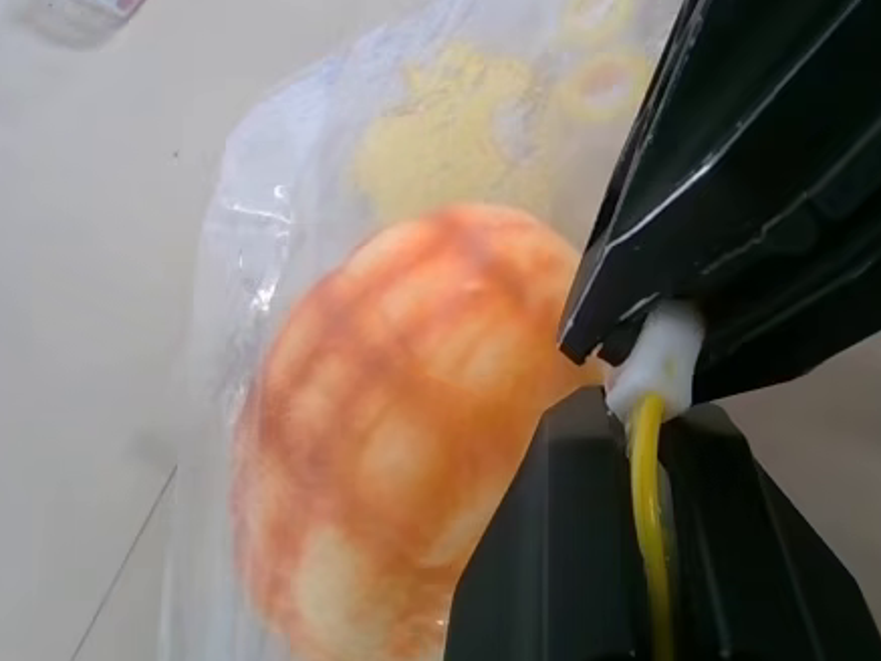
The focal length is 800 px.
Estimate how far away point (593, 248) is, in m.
0.083
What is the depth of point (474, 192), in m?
0.173
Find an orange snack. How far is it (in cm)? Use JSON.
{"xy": [408, 424], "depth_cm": 12.1}
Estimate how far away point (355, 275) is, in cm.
14.1
